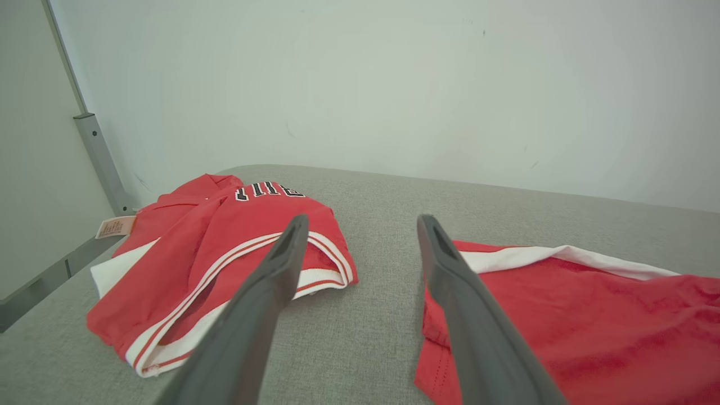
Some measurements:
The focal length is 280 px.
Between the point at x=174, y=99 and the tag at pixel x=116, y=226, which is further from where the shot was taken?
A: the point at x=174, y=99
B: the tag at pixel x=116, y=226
A
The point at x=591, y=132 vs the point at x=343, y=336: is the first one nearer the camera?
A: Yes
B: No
B
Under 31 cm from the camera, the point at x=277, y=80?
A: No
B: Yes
A
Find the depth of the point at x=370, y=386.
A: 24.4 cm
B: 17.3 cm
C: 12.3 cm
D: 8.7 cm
B
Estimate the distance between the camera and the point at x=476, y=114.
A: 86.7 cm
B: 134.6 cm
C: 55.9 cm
C
